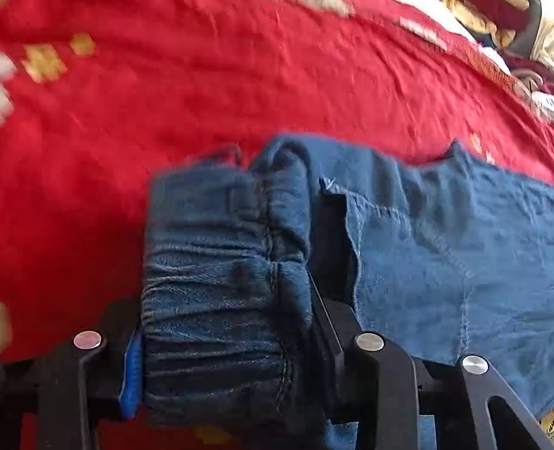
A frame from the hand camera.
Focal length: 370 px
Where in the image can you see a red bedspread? 208,75
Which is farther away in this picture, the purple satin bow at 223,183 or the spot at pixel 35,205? not found
